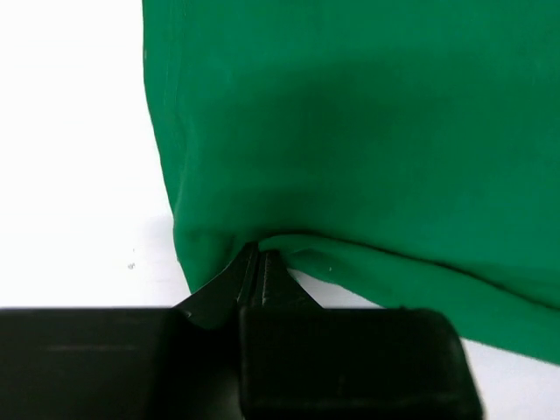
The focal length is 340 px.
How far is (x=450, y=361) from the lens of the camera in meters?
0.031

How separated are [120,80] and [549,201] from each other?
7.37 inches

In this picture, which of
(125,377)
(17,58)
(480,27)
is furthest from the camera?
(17,58)

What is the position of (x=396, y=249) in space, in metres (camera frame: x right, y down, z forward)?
(0.058, 0.017, 0.162)

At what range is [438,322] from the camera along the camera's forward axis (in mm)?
34

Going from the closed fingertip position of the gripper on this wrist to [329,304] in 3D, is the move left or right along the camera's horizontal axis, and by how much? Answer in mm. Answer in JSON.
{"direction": "right", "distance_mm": 37}

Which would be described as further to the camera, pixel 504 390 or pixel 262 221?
pixel 504 390

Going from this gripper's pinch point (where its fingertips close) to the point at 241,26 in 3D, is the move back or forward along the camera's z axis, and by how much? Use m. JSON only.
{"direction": "back", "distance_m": 0.027}

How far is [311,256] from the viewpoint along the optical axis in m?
0.172

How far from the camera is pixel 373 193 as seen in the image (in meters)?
0.151

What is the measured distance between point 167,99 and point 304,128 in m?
0.059

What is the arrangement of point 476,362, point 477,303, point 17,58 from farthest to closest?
point 476,362
point 477,303
point 17,58

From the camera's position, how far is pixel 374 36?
0.393ft

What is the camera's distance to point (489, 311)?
6.63 inches

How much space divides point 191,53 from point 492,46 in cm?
10.8

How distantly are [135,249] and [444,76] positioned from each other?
169 mm

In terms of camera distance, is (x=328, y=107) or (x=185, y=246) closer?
(x=328, y=107)

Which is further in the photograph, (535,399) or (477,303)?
(535,399)

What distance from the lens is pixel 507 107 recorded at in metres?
0.127

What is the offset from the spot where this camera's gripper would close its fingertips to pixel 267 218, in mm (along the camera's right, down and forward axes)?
(3, -14, 9)

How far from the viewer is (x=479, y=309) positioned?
0.169 meters

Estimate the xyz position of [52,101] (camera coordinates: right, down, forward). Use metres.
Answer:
(-0.099, -0.050, 0.153)

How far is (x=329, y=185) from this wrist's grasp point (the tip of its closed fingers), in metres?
0.042

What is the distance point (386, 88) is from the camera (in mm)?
130

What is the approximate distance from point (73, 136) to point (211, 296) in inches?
4.74

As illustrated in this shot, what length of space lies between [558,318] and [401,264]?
80 mm

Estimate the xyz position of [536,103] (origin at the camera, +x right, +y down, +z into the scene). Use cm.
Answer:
(9.7, -4.0, 12.5)
